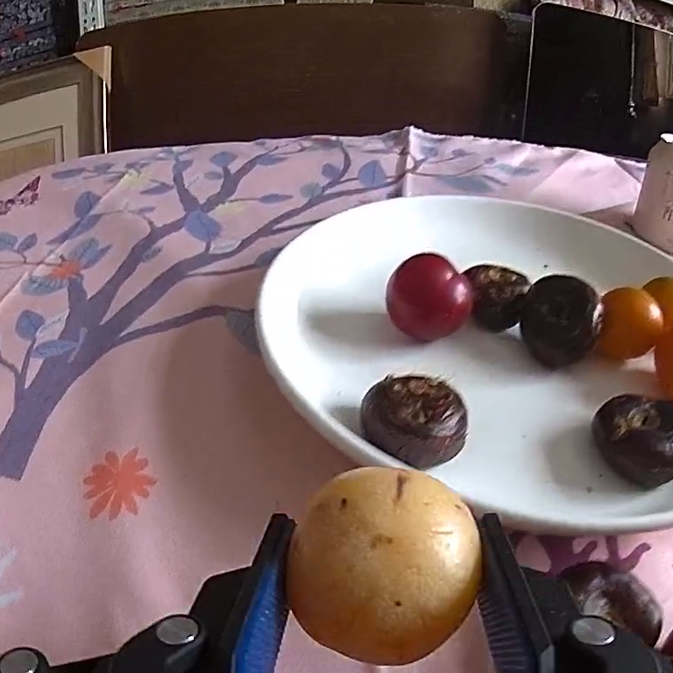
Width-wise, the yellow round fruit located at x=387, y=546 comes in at 4 cm.
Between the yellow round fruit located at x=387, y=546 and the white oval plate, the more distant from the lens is the white oval plate.
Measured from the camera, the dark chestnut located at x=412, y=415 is 19 cm away.
